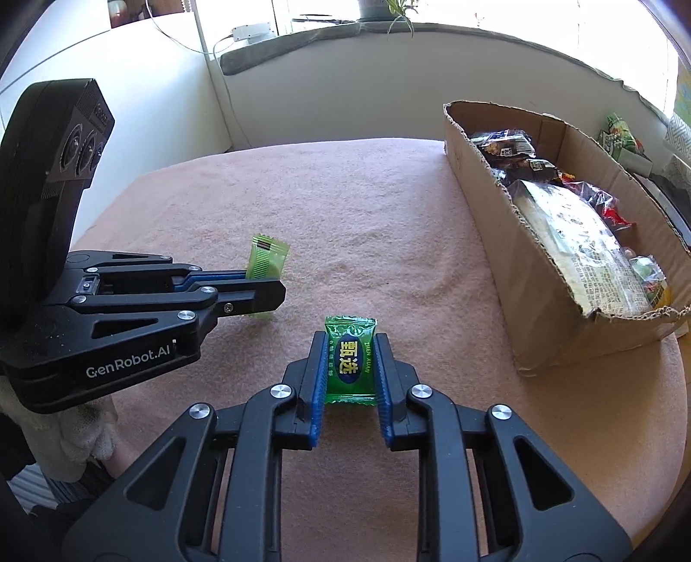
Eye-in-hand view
**In this image, is the spot at x=531, y=343 over 5 cm away from the camera? Format: JSON**
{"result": true}

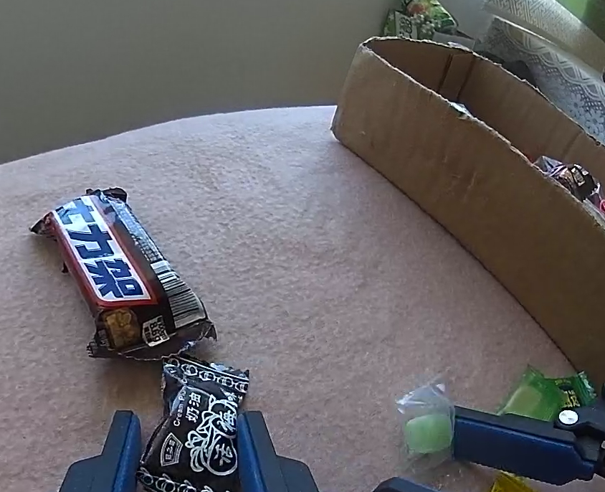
**In this image, is the spot at x=91, y=178 over 7.5 cm away from the camera? Format: JSON**
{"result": true}

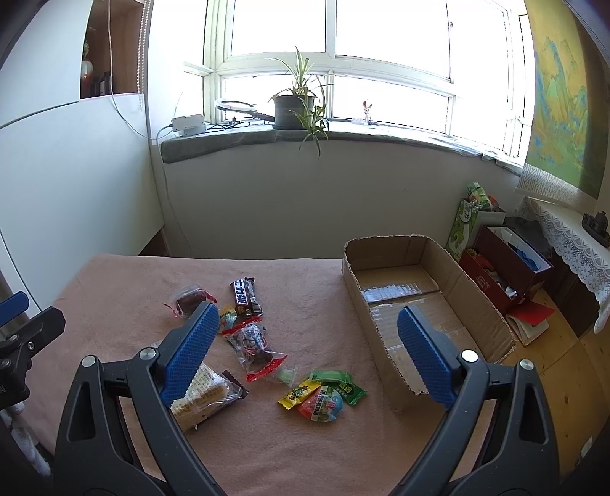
**In this image, is the spot at x=311, y=369 over 47 cm away from the camera? Format: JSON**
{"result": false}

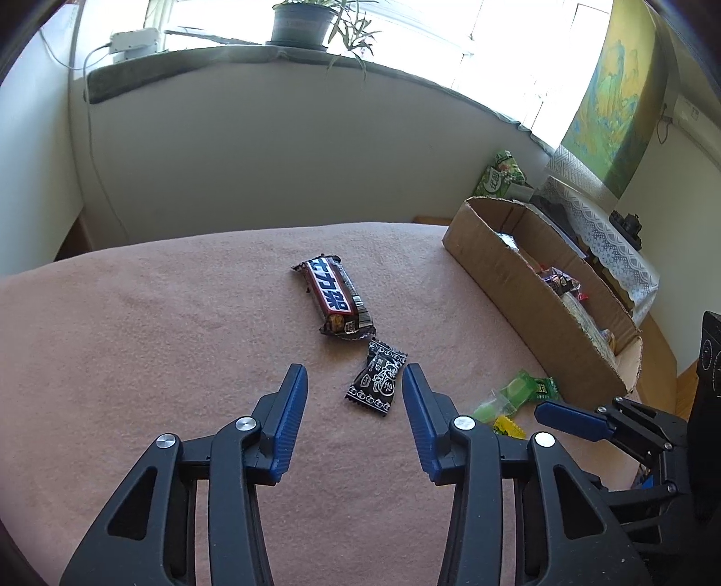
**In this image, is the spot at x=448, y=351 over 11 cm away from the camera? Format: JSON**
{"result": true}

